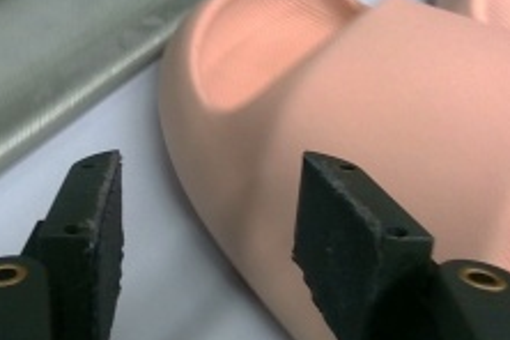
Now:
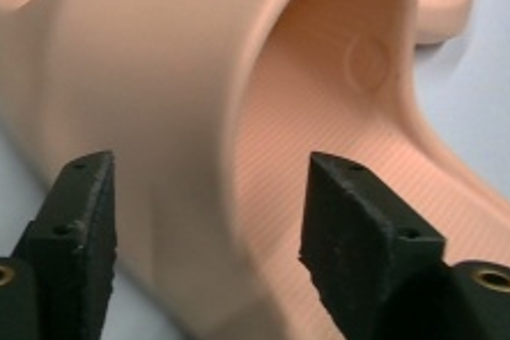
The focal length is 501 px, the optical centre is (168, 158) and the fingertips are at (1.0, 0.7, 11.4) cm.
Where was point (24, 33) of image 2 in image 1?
[234, 140]
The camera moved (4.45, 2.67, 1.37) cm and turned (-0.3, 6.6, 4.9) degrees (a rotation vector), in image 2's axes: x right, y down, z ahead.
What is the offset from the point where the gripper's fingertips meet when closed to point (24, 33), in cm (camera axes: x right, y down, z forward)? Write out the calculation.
In image 1: (234, 140)
Lens distortion: small
Corrected for the turn = (234, 140) rotated by (0.3, -6.6, -4.9) degrees = (174, 134)
Disparity in x = 174 − 24 = 150 px
Pixels from centre = 174 − 168 = 6 px
Depth = (focal length × move right − pixels from centre × move ahead) ÷ disparity = (501 × 4.45 − 6 × 1.37) ÷ 150 = (2229.45 − 8.22) ÷ 150 = 2221.23 ÷ 150 = 14.8 cm
Right of the camera = (x − centre x) × depth ÷ focal length = (24 − 168) × 14.8 ÷ 501 = -4.3 cm
Down from the camera = (y − centre y) × depth ÷ focal length = (33 − 158) × 14.8 ÷ 501 = -3.7 cm
From the fingertips = (right, down, depth) − fingertips = (-4.3, -3.7, 14.8) − (1.0, 0.7, 11.4) = (-5.3, -4.4, 3.4) cm
Would the fingertips close on that exact spot? no
